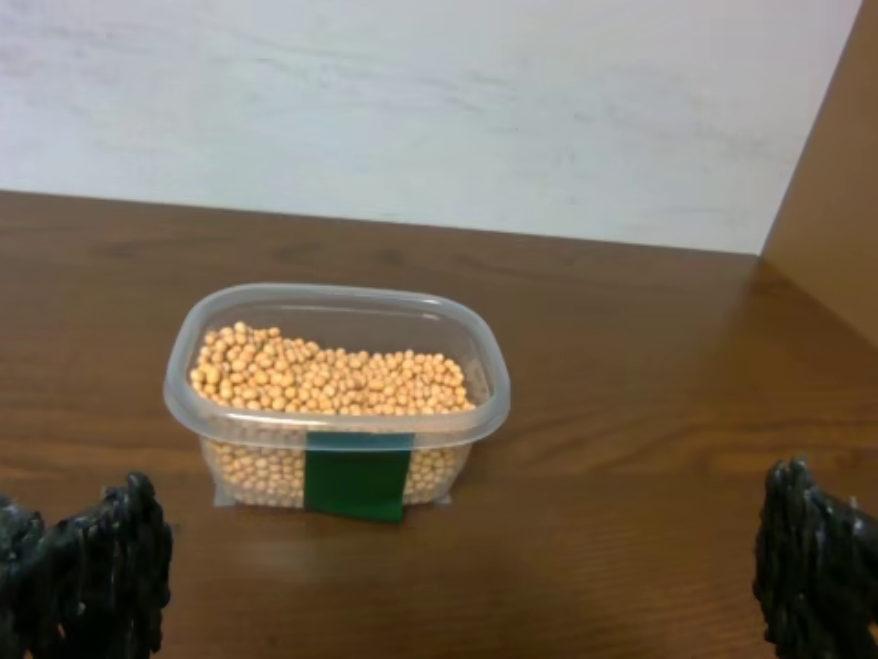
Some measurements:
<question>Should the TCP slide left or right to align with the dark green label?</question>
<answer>left</answer>
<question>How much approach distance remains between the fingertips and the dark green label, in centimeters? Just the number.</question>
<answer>15.0</answer>
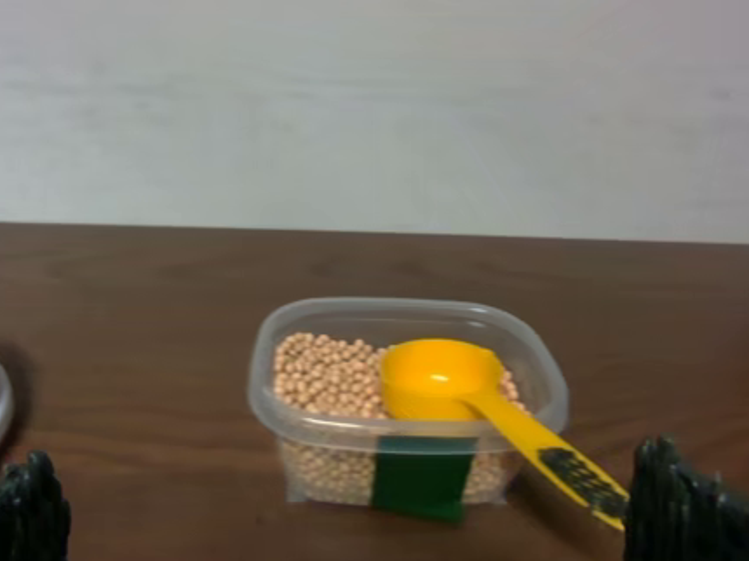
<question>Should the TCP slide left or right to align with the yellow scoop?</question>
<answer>right</answer>
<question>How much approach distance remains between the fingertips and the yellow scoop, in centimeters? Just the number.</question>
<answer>18.7</answer>
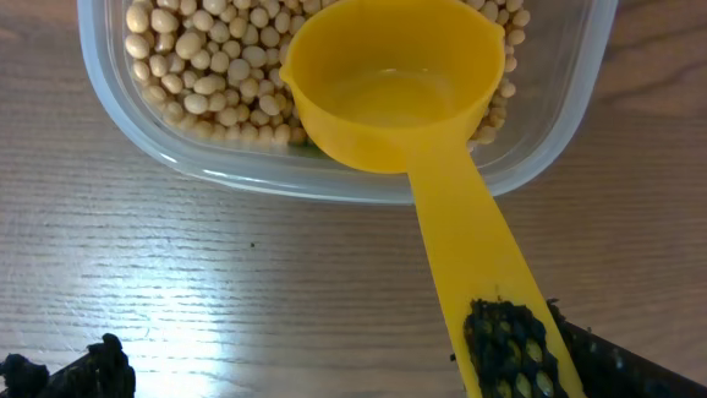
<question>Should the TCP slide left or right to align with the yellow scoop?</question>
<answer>right</answer>
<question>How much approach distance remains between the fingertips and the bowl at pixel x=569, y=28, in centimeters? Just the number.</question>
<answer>7.7</answer>
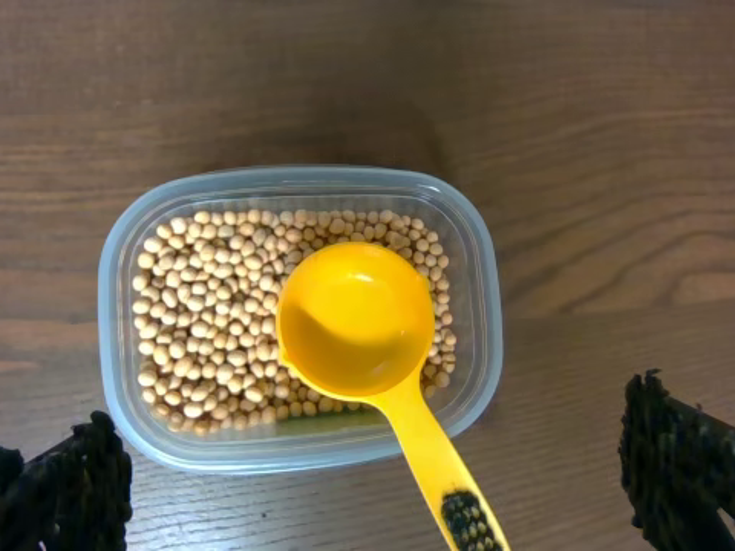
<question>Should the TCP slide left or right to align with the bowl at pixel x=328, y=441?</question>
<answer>left</answer>
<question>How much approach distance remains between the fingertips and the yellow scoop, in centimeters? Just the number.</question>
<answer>11.1</answer>
